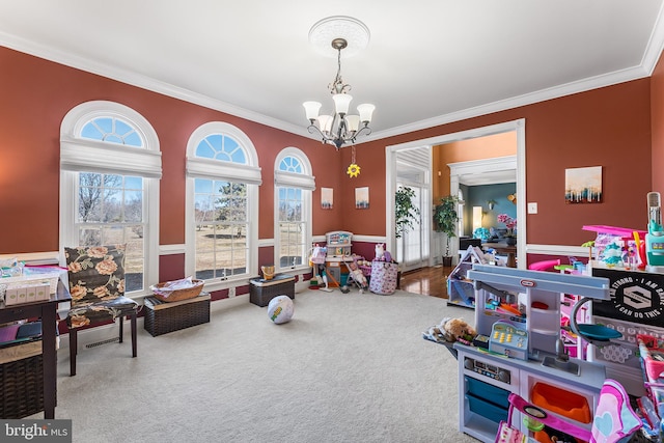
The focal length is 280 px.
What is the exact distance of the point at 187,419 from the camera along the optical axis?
1.79 meters

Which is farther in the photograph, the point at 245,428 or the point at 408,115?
the point at 408,115

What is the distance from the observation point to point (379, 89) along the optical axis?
3.51 metres

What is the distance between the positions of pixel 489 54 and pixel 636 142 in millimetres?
1935

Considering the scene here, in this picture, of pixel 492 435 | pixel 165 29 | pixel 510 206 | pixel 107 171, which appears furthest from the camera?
pixel 510 206

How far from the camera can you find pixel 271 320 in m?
3.44

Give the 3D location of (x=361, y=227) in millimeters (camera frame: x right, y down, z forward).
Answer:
(584, 123, 5578)

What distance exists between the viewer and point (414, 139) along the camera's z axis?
15.8 ft

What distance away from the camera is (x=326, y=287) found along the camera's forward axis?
195 inches

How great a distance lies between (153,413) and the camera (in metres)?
1.84

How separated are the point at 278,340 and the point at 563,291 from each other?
2471 mm

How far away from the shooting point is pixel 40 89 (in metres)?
2.68

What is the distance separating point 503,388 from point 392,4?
2.61 meters

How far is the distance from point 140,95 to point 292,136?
2246 millimetres

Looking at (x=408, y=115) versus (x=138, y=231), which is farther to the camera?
(x=408, y=115)

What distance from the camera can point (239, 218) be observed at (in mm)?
4238

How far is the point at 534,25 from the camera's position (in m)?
2.33

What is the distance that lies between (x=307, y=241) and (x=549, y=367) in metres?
4.10

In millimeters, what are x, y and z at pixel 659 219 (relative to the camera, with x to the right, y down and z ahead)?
(1832, -12, 1581)

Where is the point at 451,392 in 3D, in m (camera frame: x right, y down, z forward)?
(0.87, 1.25, 2.05)

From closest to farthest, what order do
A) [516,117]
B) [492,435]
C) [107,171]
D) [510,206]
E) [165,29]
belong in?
1. [492,435]
2. [165,29]
3. [107,171]
4. [516,117]
5. [510,206]

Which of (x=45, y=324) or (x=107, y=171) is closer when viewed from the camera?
(x=45, y=324)

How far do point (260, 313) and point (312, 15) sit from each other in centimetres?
333
